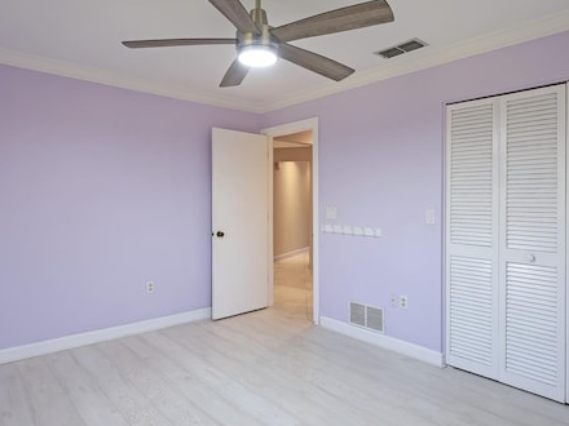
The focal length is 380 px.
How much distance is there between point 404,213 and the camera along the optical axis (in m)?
3.23

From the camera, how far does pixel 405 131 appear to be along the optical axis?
10.5ft

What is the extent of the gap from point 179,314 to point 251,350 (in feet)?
3.46

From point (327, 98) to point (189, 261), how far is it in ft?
7.31

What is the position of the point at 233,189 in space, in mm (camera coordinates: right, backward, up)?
(-576, -4146, 268)

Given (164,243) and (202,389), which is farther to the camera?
(164,243)

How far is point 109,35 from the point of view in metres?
2.54

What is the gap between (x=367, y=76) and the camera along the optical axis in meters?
3.40

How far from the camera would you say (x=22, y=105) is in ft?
9.52

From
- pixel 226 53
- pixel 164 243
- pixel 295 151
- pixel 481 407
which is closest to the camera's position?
pixel 481 407

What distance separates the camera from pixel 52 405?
2.32 m

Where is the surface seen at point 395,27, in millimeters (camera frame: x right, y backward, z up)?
(730, -2523, 1236)

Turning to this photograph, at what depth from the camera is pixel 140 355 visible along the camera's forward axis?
10.1 feet

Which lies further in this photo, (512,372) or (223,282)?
(223,282)

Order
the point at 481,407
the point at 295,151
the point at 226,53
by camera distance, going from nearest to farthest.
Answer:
1. the point at 481,407
2. the point at 226,53
3. the point at 295,151

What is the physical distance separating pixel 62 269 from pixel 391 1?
10.5ft

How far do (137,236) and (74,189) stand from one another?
73cm

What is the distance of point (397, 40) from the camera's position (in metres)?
2.73

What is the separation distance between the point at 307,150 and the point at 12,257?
564cm

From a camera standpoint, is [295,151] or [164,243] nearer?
[164,243]

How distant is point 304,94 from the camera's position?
3963 mm

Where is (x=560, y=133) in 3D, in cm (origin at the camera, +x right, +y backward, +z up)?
(174, -247, 51)

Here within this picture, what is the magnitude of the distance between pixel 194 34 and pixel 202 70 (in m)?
0.73
